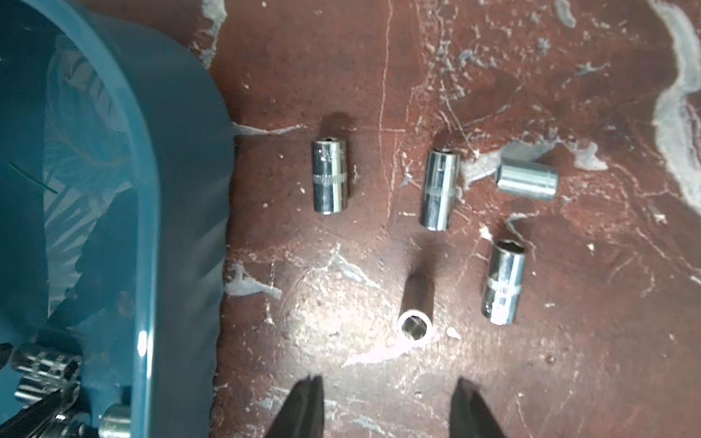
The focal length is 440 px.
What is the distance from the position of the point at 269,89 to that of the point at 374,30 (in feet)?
0.148

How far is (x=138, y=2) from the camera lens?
0.164m

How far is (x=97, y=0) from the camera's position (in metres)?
0.168

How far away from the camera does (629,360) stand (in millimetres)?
164

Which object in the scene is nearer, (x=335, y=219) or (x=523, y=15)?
(x=523, y=15)

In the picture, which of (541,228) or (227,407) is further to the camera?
(227,407)

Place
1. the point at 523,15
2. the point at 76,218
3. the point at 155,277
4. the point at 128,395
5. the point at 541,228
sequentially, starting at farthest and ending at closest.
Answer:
the point at 128,395
the point at 76,218
the point at 541,228
the point at 523,15
the point at 155,277

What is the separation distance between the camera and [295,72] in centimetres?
15.9

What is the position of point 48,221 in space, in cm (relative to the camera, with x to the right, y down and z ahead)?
(-12.9, -0.1, 20.0)

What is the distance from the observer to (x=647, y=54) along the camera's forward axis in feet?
0.430

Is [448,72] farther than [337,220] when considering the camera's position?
No

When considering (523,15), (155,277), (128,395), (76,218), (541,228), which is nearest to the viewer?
(155,277)

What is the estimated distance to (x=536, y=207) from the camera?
0.155 metres

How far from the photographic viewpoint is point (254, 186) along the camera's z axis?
176 mm

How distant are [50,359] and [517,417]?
0.203 metres

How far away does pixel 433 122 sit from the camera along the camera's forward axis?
0.153m

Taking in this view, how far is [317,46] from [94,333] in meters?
0.156

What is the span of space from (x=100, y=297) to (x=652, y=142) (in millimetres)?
227

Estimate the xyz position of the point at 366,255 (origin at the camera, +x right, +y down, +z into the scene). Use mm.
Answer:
(7, 12, 175)

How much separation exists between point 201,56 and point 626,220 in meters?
0.166

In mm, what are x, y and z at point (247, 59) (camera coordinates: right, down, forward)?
(-38, -56, 161)

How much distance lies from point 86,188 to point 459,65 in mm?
159

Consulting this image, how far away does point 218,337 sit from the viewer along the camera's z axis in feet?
0.661
